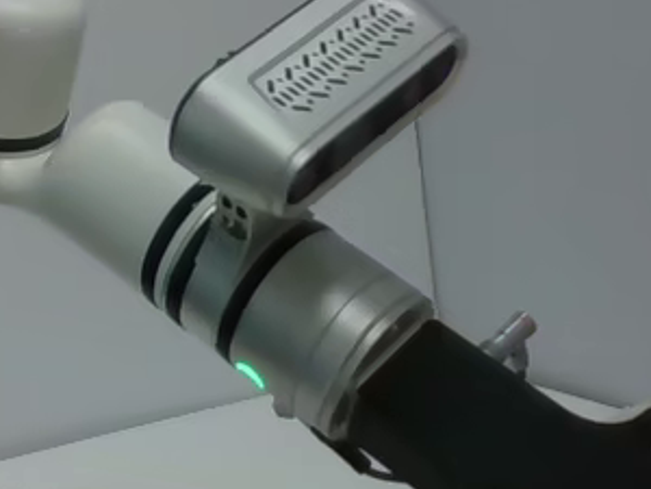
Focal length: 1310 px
(1) How far is the surface at (311, 264) from me, looking through this camera, in inches? Number only.
Solution: 16.3
(2) Find the distance between the surface at (235, 120) and the camera. (Unit: inches) Number only.
Solution: 14.3
(3) which one is more distant the surface at (621, 38) or the surface at (126, 311)
Solution: surface at (126, 311)
(4) How far is the surface at (237, 377) from where the picture was taken, in inches? Number only.
Solution: 38.9
